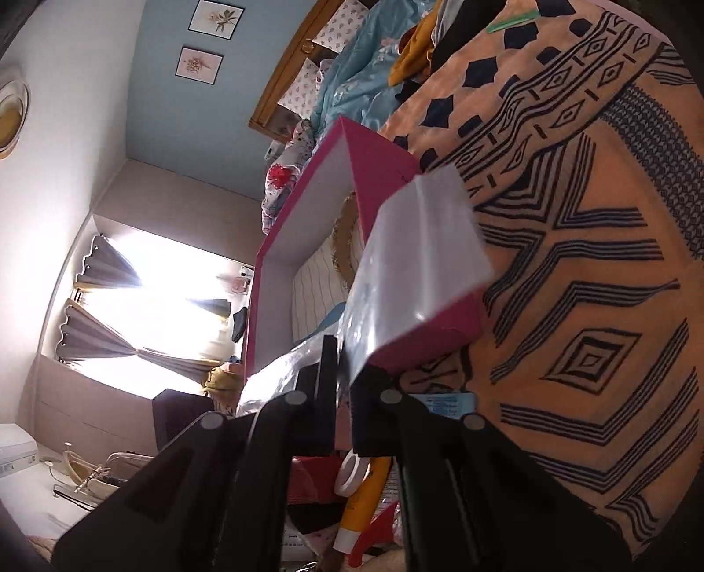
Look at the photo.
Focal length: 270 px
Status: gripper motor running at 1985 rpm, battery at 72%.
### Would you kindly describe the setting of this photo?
It looks like a bedroom with a curtained window and a bed covered in fabrics.

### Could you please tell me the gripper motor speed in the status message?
1985 rpm

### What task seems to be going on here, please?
Handling a clear plastic item at an open box

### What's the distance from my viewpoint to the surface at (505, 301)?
Around 167 millimetres.

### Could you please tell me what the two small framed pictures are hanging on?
The blue wall

